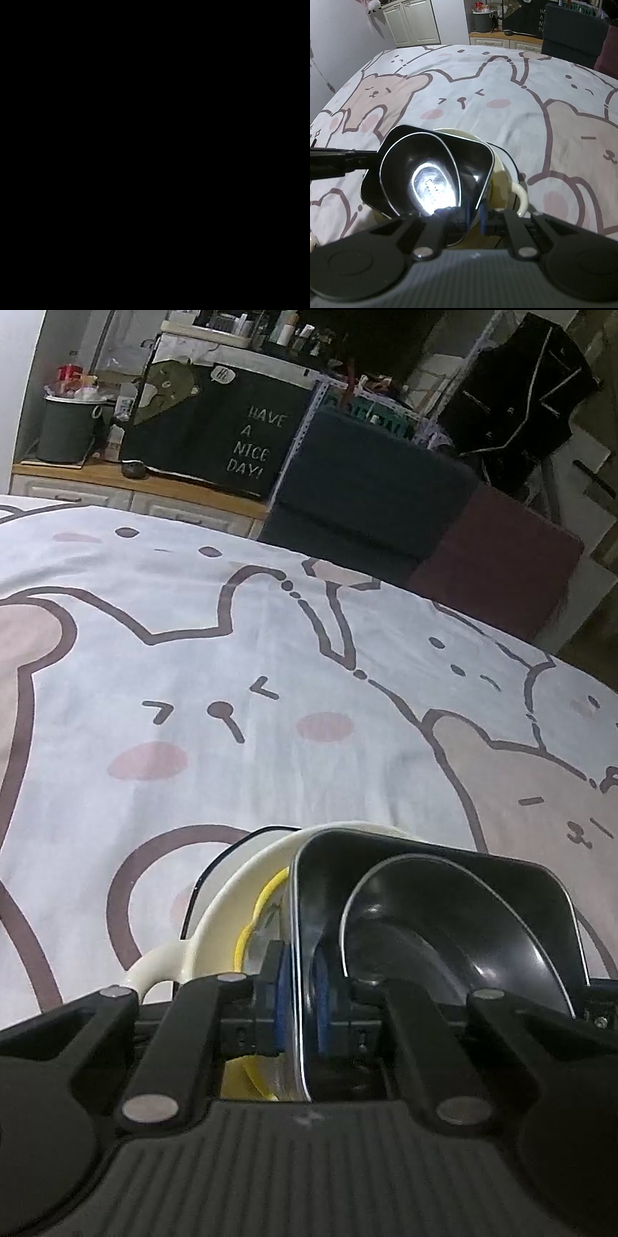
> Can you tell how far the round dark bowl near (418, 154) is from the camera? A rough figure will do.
18 cm.
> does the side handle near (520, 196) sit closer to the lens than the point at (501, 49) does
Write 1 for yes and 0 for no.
1
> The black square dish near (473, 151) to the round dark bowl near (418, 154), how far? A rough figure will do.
6 cm.
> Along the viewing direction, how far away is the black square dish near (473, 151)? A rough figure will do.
17 cm.
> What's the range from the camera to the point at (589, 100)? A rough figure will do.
33 cm.
